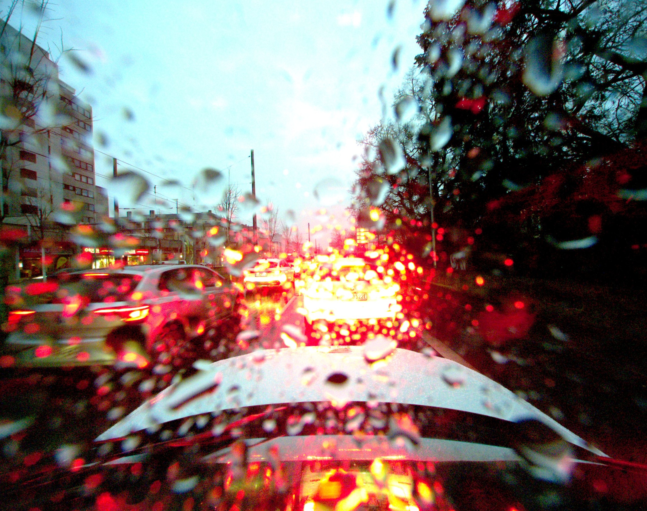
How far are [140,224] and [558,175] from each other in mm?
39714

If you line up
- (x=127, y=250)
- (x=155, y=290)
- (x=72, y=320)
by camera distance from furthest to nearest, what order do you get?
1. (x=127, y=250)
2. (x=155, y=290)
3. (x=72, y=320)

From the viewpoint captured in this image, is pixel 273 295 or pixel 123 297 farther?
pixel 273 295

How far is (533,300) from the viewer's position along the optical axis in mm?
5456

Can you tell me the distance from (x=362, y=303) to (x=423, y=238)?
1288 cm

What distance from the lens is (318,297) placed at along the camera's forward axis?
441cm

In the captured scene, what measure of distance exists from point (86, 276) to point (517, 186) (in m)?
9.27

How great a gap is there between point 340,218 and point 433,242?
29988mm

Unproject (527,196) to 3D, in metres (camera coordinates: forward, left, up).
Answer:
(6.65, -5.48, 1.56)

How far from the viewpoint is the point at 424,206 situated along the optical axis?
50.4 feet

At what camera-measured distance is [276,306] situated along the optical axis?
417 inches

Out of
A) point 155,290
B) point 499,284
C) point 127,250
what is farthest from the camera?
point 127,250

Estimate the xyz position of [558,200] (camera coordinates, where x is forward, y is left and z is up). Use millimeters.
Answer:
(6005, -5701, 1302)

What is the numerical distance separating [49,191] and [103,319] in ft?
196

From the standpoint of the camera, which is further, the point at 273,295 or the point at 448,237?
the point at 448,237

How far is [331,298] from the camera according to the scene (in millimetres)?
4349

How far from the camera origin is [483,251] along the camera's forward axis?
8955mm

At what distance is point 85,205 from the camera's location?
51.1 metres

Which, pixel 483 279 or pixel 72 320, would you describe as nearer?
pixel 72 320

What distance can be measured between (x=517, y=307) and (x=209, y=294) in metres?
7.06

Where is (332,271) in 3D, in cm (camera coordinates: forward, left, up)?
(440, -9, -32)

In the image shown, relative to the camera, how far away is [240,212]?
14.3 meters

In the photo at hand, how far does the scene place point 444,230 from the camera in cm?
1388
